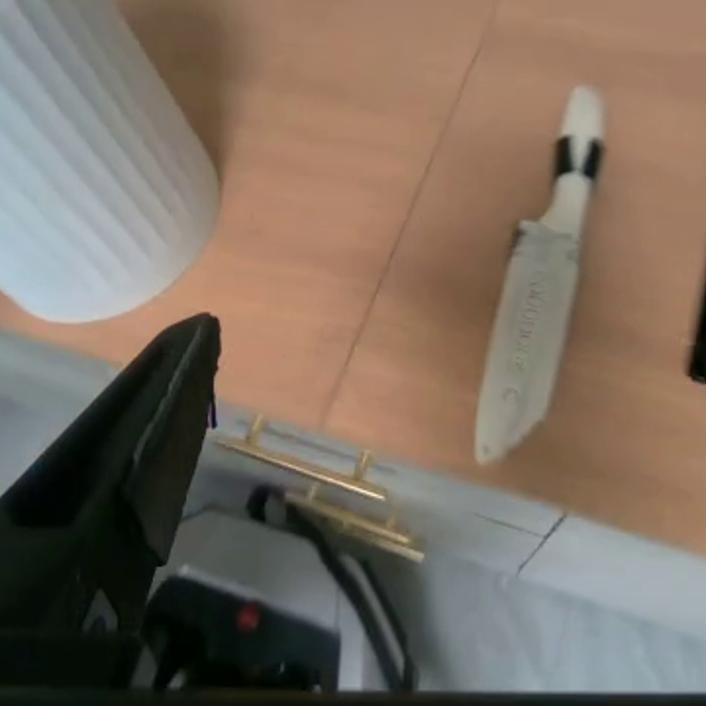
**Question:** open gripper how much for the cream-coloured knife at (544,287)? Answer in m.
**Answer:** 0.043 metres

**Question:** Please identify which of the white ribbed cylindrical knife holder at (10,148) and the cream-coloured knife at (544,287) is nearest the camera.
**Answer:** The white ribbed cylindrical knife holder

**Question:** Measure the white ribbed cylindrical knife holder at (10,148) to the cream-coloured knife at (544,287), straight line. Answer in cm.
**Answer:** 28.4 centimetres

